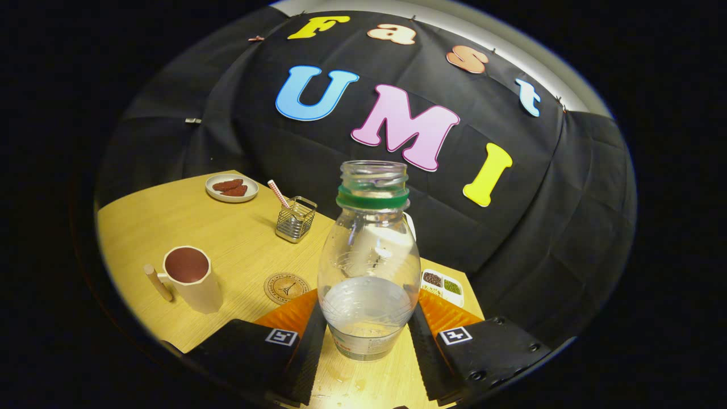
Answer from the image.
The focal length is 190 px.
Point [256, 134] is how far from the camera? The z-distance from the camera to point [256, 134] is 27.0 inches.
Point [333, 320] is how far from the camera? The z-distance from the camera to point [333, 320] is 3.5 inches.
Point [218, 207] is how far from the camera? The z-distance from the camera to point [218, 207] is 17.4 inches.
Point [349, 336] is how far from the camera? The z-distance from the camera to point [349, 336] is 3.5 inches.
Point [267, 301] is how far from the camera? The z-distance from the camera to point [267, 301] is 10.2 inches.
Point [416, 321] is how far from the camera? The z-distance from the camera to point [416, 321] is 3.5 inches.
